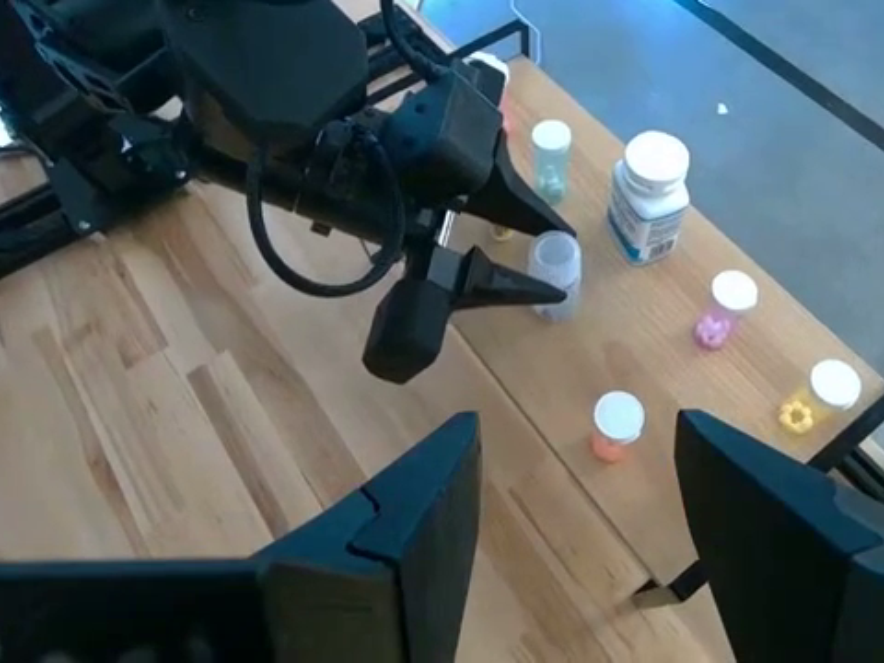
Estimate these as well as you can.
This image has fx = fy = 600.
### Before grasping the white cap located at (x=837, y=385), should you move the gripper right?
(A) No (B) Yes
(B)

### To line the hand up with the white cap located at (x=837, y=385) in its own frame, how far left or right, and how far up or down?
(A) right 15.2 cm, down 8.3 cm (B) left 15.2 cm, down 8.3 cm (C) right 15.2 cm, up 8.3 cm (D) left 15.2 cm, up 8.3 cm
(A)

